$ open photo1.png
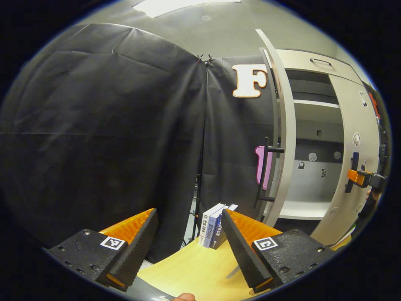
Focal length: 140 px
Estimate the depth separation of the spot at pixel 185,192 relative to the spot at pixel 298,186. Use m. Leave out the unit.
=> 0.214
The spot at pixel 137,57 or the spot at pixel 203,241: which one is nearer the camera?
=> spot at pixel 137,57
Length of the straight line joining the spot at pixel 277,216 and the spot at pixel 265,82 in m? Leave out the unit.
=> 0.776
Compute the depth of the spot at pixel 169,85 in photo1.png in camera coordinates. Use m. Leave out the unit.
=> 0.557
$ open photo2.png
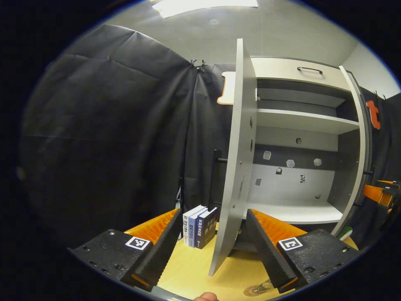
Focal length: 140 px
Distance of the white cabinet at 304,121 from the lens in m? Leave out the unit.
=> 0.404
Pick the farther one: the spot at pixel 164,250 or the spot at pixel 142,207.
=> spot at pixel 142,207
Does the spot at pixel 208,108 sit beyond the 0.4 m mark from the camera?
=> yes
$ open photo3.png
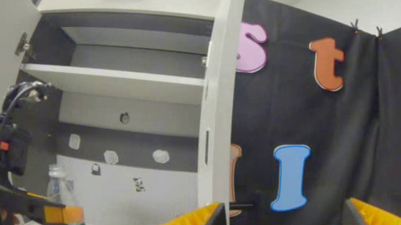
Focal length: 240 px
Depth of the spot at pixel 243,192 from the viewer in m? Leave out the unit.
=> 0.752
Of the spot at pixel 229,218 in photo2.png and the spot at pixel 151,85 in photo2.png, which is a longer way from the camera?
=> spot at pixel 151,85 in photo2.png
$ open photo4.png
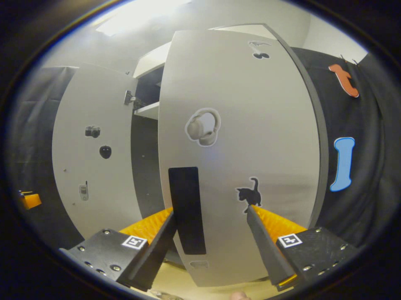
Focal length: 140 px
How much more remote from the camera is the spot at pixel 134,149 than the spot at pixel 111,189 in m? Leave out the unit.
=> 0.106
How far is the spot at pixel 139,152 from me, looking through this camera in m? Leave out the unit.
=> 0.430
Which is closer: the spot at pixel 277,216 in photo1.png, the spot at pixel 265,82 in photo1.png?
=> spot at pixel 277,216 in photo1.png
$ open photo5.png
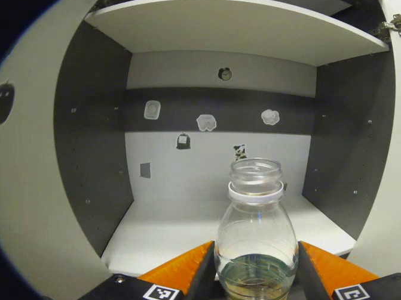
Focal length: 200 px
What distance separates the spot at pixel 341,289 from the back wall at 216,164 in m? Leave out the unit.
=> 0.423
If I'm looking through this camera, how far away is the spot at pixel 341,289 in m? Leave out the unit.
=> 0.045
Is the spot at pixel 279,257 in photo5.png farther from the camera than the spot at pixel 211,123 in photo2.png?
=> no
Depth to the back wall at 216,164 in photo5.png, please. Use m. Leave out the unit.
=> 0.466
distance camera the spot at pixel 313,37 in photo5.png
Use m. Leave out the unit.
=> 0.235
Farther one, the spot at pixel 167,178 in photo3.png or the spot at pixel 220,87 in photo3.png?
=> spot at pixel 167,178 in photo3.png
